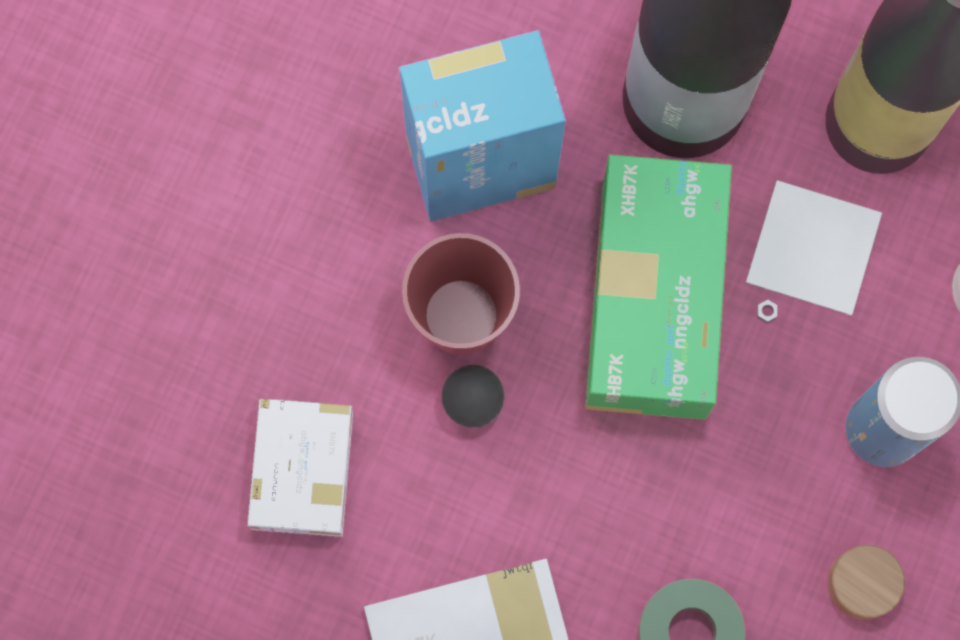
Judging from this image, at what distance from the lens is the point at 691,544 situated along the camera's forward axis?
154.8cm

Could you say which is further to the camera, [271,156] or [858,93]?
[271,156]

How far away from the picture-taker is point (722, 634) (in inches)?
59.73

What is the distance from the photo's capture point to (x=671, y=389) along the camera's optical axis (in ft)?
4.92

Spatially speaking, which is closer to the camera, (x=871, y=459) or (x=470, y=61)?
(x=470, y=61)

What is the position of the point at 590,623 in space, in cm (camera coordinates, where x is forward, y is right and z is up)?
(153.7, 7.4, -20.4)

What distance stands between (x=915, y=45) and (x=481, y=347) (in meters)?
0.36

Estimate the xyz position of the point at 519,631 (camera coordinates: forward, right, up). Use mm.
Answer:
(1525, 26, -207)

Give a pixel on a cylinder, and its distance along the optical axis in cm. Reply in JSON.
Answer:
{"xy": [866, 582], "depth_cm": 152.0}

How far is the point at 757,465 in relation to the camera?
1.56 metres

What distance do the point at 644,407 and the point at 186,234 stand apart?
1.113ft

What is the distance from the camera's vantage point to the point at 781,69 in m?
1.61

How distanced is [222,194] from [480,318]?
0.657 ft

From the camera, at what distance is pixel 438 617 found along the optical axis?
1.53 m

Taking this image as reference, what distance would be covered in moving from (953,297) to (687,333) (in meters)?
0.21

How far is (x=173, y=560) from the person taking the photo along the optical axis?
5.066 ft

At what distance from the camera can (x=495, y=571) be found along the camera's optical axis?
1.54m

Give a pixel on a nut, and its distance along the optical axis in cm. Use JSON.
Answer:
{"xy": [771, 306], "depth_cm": 157.5}
